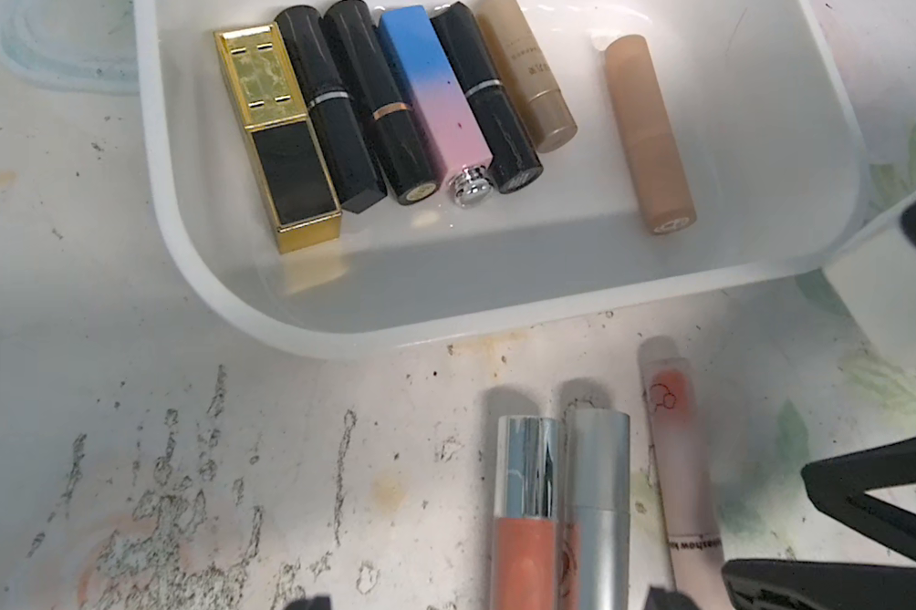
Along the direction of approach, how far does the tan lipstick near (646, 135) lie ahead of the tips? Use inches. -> 8.0 inches
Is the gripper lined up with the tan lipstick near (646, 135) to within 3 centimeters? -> Nope
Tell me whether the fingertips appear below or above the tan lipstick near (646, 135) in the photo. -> Below
